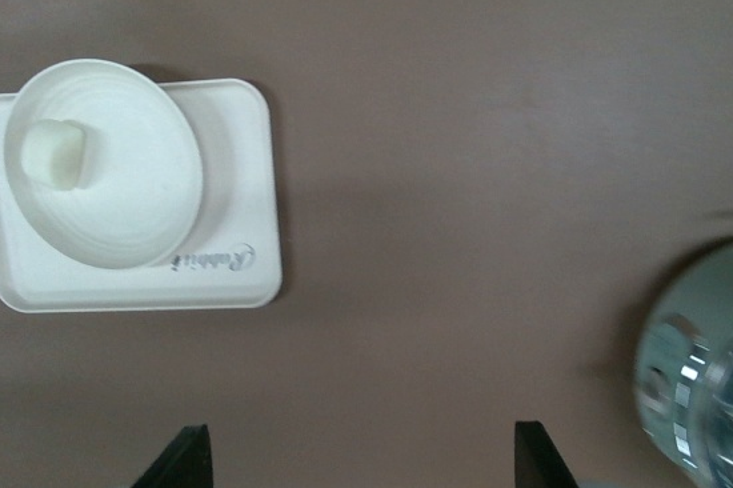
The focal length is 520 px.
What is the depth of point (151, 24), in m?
0.488
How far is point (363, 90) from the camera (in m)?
0.482
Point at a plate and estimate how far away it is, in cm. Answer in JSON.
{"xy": [129, 212], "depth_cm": 51.7}
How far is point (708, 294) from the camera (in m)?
0.411
